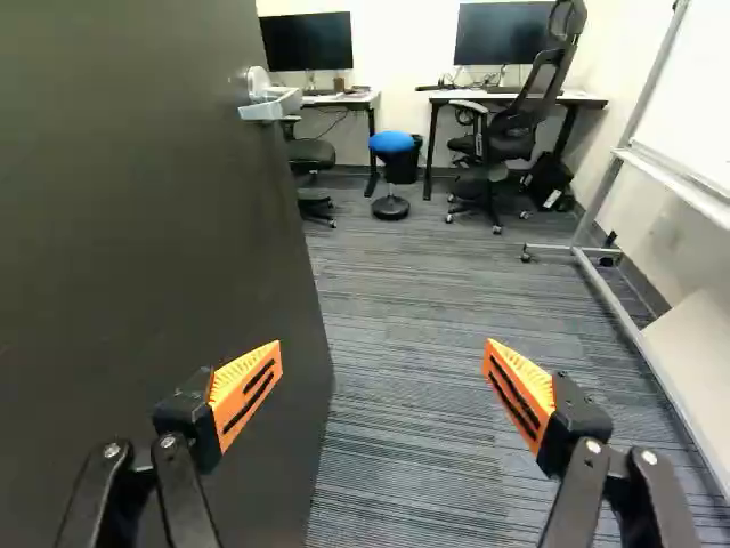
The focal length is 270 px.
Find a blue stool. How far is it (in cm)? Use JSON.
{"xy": [391, 147], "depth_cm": 178.2}
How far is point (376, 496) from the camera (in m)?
0.840
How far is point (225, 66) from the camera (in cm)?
36.1
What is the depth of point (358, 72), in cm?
236.9
